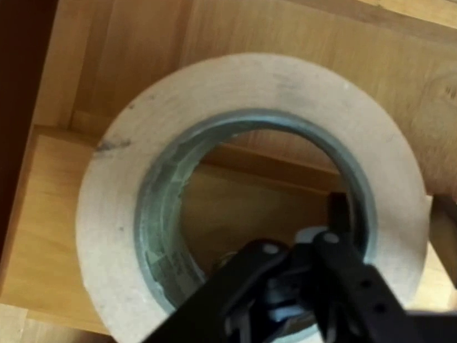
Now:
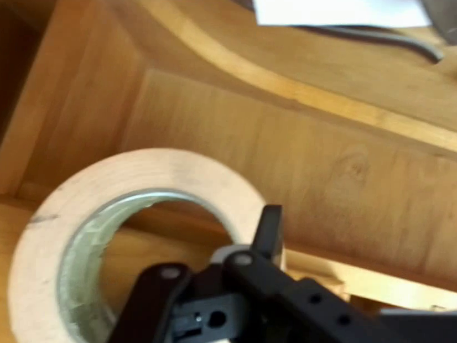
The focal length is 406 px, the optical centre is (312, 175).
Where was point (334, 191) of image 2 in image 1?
[424, 120]
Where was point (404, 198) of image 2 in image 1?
out of view
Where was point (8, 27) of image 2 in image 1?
out of view
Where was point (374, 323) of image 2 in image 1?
on the gripper
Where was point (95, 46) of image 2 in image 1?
out of view
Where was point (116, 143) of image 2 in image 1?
[172, 70]
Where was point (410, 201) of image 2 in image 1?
out of view
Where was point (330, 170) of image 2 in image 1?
[419, 94]
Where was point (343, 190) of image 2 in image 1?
[434, 117]
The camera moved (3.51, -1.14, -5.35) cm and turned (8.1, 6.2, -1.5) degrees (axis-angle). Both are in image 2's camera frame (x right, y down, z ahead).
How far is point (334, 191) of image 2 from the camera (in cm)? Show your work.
Same point in image 1: (424, 120)
Lens distortion: small
With the camera's turn undone = (424, 120) rotated by (-8.1, -6.2, 1.5) degrees = (378, 181)
Shift in x = 378 - 334 = 44 px
Pixels from centre = 378 - 312 = 66 px
Depth = (focal length * move right - pixels from centre * move ahead) / shift = (406 * 3.51 - 66 * (-5.35)) / 44 = (1425.06 - (-353.1)) / 44 = 1778.16 / 44 = 40.4 cm
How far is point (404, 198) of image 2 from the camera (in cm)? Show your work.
Same point in image 1: out of view, so can't triangulate
Depth by eye: about 41.9 cm
